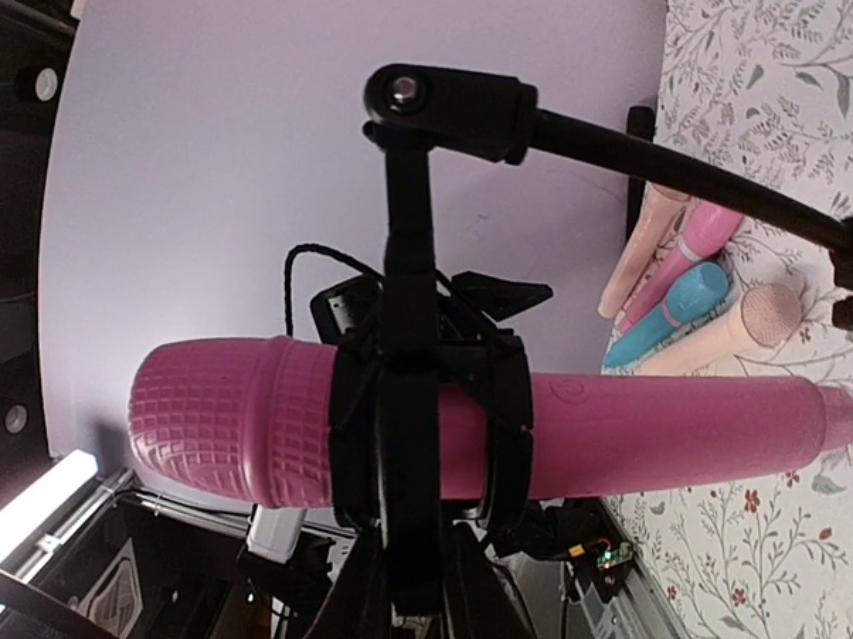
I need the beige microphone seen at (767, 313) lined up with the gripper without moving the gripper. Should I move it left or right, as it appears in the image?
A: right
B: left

B

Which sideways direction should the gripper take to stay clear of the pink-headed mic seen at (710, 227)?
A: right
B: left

B

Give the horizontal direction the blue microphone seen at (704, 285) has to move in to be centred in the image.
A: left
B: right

A

